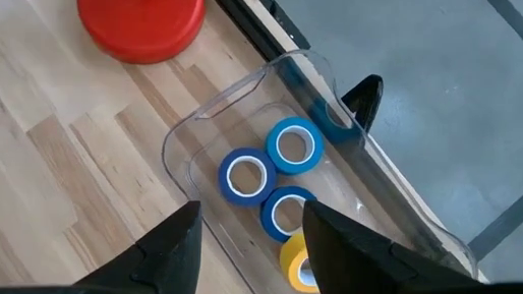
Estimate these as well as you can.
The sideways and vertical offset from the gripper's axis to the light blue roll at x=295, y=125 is 65 millimeters to the right and 38 millimeters down.
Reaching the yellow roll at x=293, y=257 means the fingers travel 54 millimeters to the right, 146 millimeters down and 166 millimeters forward.
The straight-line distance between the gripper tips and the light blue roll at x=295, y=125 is 263 millimeters.
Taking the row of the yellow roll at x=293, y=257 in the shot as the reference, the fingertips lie above it.
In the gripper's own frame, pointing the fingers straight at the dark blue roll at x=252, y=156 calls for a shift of 18 millimeters to the right and 66 millimeters down.
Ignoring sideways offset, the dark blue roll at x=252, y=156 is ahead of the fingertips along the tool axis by 232 millimeters.
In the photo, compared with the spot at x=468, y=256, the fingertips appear higher.
